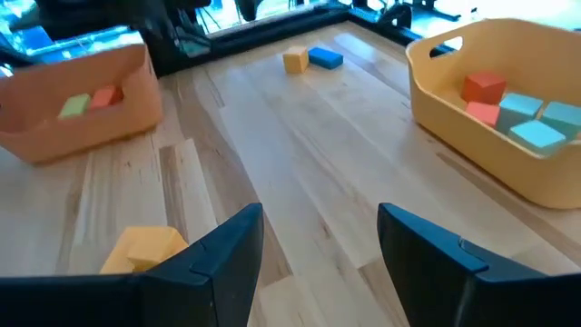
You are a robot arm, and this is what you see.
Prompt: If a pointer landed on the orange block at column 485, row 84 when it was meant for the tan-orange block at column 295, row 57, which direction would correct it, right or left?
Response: Left.

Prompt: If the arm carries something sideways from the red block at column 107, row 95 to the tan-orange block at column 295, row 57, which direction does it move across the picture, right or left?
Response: Right.

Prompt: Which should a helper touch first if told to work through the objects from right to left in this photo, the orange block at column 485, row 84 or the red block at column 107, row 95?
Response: The orange block.

